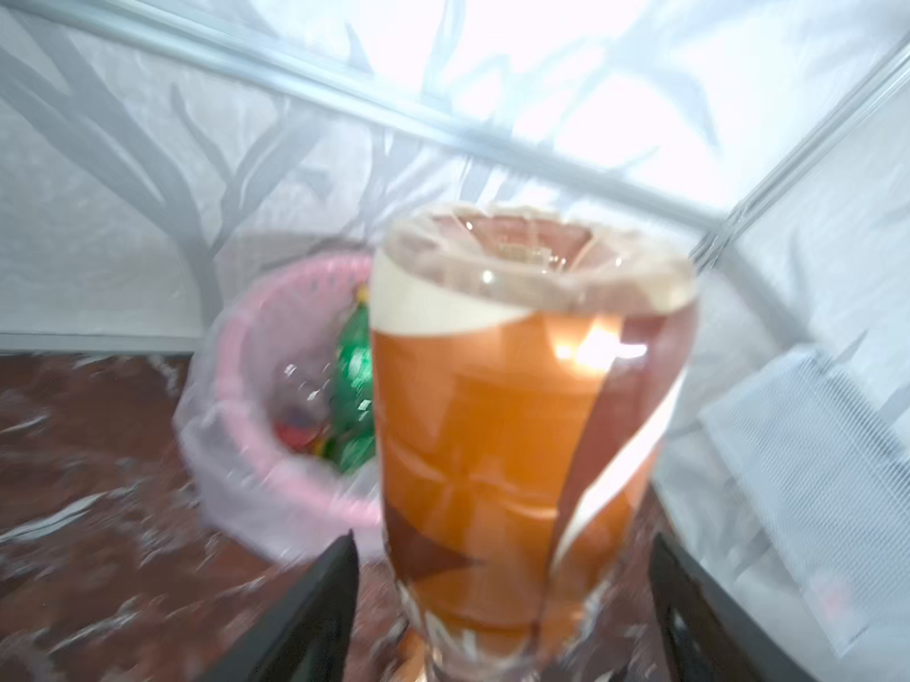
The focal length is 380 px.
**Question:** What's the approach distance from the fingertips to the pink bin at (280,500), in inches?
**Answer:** Roughly 5.4 in.

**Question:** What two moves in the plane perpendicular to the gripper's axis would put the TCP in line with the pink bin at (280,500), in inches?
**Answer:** Left: 6.2 in; down: 5.1 in.

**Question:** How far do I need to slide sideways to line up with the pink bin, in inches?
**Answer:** Left: 6.2 in.

